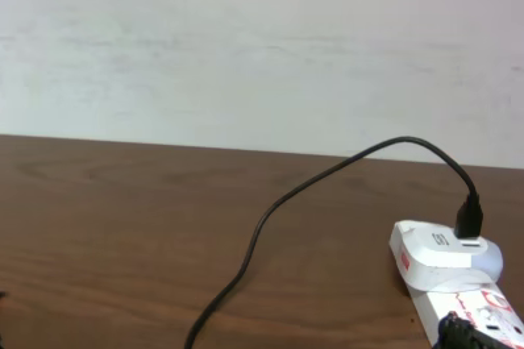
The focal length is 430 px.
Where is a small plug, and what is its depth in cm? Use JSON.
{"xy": [469, 217], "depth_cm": 32.8}
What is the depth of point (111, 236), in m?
0.425
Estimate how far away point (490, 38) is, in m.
0.502
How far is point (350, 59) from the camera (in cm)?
53.6
